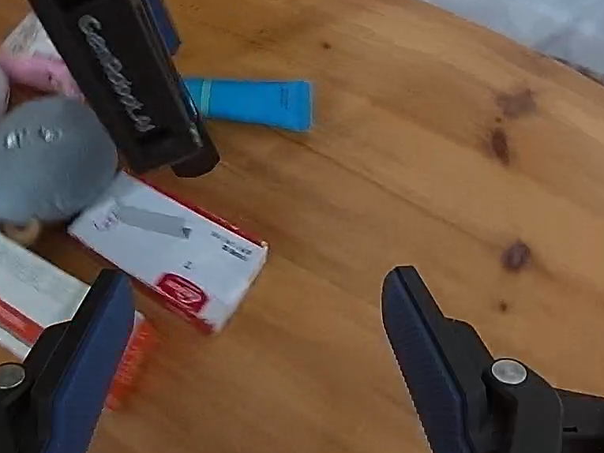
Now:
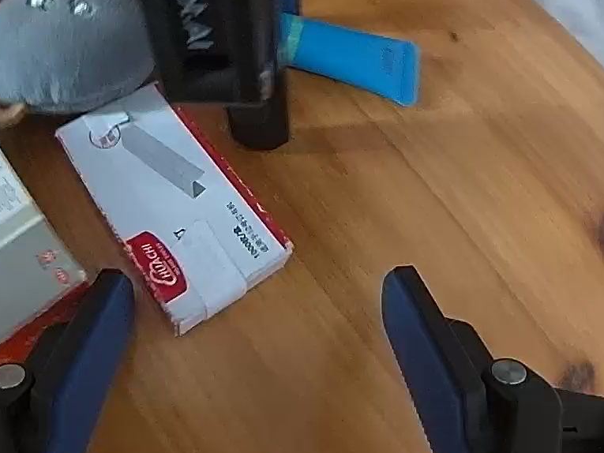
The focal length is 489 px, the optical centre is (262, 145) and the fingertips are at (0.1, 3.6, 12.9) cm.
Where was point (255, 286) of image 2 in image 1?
[253, 280]
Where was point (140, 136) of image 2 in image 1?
[130, 211]
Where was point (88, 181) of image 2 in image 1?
[107, 255]
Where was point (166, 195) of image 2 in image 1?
[168, 243]
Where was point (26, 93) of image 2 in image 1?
[37, 211]
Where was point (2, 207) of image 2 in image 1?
[61, 295]
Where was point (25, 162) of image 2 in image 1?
[60, 258]
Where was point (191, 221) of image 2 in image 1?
[192, 254]
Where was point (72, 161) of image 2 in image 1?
[89, 246]
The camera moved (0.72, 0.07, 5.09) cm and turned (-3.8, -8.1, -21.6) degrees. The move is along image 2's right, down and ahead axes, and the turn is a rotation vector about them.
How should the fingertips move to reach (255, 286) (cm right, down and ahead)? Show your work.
Same point in image 1: (253, 280)
Lens distortion: small
With the camera's turn undone = (253, 280) rotated by (3.8, 8.1, 21.6) degrees = (278, 247)
Parallax in y = 247 - 286 = -39 px
Pixels from centre = 247 - 145 = 102 px
Depth = (focal length · move down - pixels from centre · move ahead) / parallax = (489 · 0.07 - 102 · 5.09) / (-39) = (34.23 - 519.18) / (-39) = -484.95 / (-39) = 12.4 cm
Right of the camera = (x - centre x) · depth / focal length = (255 - 262) · 12.4 / 489 = -0.2 cm
Down from the camera = (y - centre y) · depth / focal length = (286 - 145) · 12.4 / 489 = 3.6 cm
From the fingertips = (right, down, depth) - fingertips = (-0.2, 3.6, 12.4) - (0.1, 3.6, 12.9) = (-0.3, 0.0, -0.5) cm
Would closing now pinch that exact spot? yes
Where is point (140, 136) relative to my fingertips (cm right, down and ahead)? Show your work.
Same point in image 1: (130, 211)
Lens distortion: small
With the camera's turn undone = (130, 211) rotated by (3.8, 8.1, 21.6) degrees = (192, 139)
Parallax in x = 192 - 140 = 52 px
Pixels from centre = 192 - 262 = -70 px
Depth = (focal length · move right - pixels from centre · move ahead) / parallax = (489 · 0.72 - (-70) · 5.09) / 52 = (352.08 - (-356.3)) / 52 = 708.38 / 52 = 13.6 cm
Right of the camera = (x - centre x) · depth / focal length = (140 - 262) · 13.6 / 489 = -3.4 cm
Down from the camera = (y - centre y) · depth / focal length = (136 - 145) · 13.6 / 489 = -0.3 cm
From the fingertips = (right, down, depth) - fingertips = (-3.4, -0.3, 13.6) - (0.1, 3.6, 12.9) = (-3.5, -3.9, 0.7) cm
Would closing now pinch that exact spot? no
